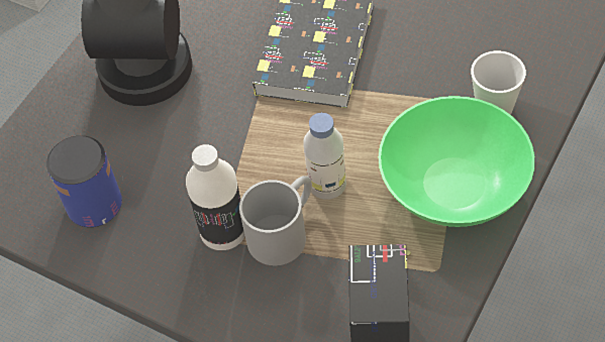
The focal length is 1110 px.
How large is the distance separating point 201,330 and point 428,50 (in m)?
0.524

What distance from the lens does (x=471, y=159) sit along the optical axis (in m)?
1.464

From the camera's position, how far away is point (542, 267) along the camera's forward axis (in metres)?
2.204

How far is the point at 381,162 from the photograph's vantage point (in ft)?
4.598

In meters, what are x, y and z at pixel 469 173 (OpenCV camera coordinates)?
(0.218, 0.003, 1.453)

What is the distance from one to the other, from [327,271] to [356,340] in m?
0.194

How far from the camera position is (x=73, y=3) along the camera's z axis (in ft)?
8.883

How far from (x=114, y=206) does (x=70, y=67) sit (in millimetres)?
276

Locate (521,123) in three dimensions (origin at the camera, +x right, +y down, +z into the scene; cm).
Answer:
(29.5, -6.4, 149.7)

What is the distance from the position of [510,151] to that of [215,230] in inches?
15.47

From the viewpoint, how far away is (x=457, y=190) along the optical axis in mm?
1439

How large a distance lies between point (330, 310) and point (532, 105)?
0.410 metres

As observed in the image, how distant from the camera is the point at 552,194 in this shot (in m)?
2.298

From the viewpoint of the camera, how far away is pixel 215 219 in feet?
4.454

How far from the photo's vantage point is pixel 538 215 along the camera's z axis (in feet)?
7.455

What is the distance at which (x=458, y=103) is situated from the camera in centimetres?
145.5

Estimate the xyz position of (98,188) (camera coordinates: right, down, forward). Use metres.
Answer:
(-0.255, 0.021, 1.391)
